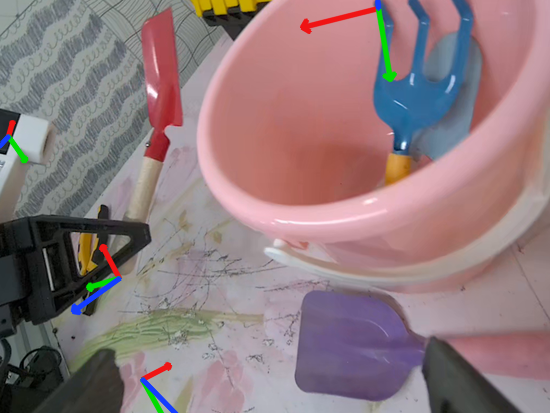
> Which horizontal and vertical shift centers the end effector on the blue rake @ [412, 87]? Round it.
Right 11 centimeters; up 1 centimeter
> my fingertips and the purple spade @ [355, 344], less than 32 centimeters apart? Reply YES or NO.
YES
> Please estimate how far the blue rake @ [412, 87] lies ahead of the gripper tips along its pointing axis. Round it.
Approximately 21 centimeters
